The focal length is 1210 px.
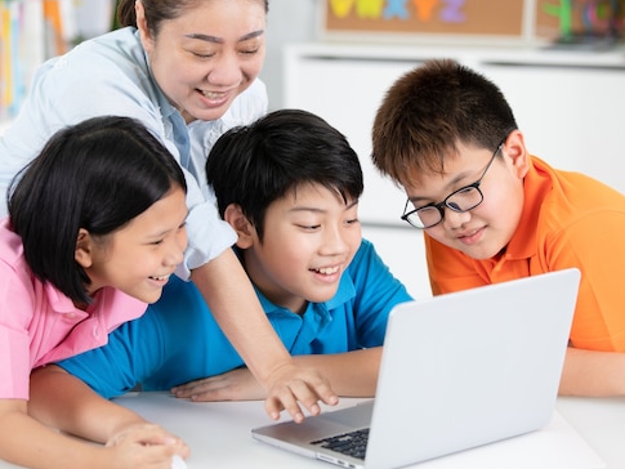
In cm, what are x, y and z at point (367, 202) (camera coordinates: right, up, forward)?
(20, 11, 436)

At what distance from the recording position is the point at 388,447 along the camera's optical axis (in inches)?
50.4

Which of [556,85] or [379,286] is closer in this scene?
[379,286]

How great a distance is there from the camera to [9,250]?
4.52 feet

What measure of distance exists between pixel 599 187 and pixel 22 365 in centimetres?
85

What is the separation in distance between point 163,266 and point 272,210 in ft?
0.90

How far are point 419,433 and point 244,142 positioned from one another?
0.58 metres

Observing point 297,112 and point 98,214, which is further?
point 297,112

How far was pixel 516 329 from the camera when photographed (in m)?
1.31

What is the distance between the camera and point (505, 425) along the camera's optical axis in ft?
4.52

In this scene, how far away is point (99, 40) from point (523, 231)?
68cm

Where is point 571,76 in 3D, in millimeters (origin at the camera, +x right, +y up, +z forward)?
(868, 529, 4058)

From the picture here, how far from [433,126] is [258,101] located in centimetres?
42

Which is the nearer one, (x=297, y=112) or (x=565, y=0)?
(x=297, y=112)

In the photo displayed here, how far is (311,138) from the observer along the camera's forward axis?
65.7 inches

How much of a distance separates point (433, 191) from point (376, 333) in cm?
23

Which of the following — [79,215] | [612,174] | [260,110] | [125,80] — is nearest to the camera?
[79,215]

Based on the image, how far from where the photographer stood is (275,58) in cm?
456

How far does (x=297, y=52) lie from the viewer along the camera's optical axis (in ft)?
14.3

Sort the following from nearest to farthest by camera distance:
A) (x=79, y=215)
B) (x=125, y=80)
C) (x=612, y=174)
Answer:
(x=79, y=215) < (x=125, y=80) < (x=612, y=174)

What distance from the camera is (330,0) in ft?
14.6

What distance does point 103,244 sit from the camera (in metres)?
1.38

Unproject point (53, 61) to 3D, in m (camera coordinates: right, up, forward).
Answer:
(-0.39, 0.26, 1.81)
